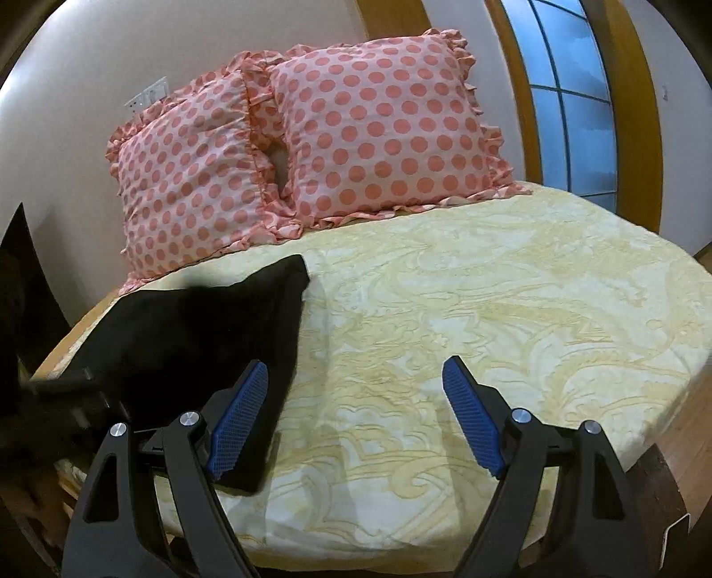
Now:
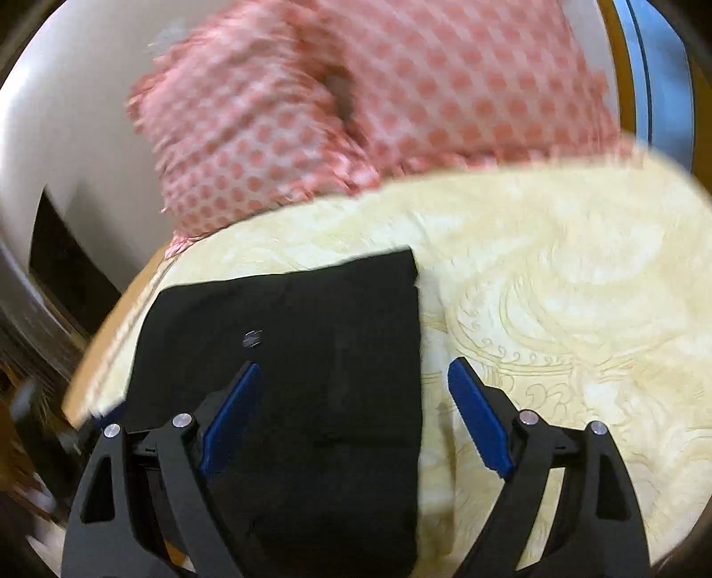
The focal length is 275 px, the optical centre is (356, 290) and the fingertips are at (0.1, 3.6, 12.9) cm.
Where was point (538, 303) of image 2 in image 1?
[398, 284]
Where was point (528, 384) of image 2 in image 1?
[382, 325]
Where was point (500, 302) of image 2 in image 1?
[369, 287]
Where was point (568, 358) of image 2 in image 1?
[416, 307]
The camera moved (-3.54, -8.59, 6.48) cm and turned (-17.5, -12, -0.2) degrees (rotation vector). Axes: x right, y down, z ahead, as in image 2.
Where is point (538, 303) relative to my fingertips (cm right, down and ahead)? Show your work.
Same point in image 1: (398, 284)
Lens distortion: significant, but it mostly cancels in the depth
Corrected for the turn = (398, 284) rotated by (17.5, 12, 0.2) degrees = (465, 194)
Parallax in y = 194 - 303 = -109 px
Pixels from centre = 194 - 290 = -96 px
Depth = (focal length * move down - pixels from centre * move ahead) / parallax = (275 * (-8.59) - (-96) * 6.48) / (-109) = (-2362.25 - (-622.08)) / (-109) = -1740.17 / (-109) = 16.0 cm
Right of the camera: about 12.6 cm
Down from the camera: about 0.9 cm
Offset = (right, down, depth) - fingertips = (12.6, 0.9, 16.0) - (0.1, 3.6, 12.9) = (12.5, -2.7, 3.1) cm
Between the fingers? no
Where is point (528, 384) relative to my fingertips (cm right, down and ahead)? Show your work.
Same point in image 1: (382, 325)
Lens distortion: too large to triangulate
Depth: about 12.4 cm
Right of the camera: about 9.5 cm
Down from the camera: about 5.2 cm
Offset = (right, down, depth) - fingertips = (9.5, 5.2, 12.4) - (0.1, 3.6, 12.9) = (9.4, 1.6, -0.5) cm
Between the fingers? no
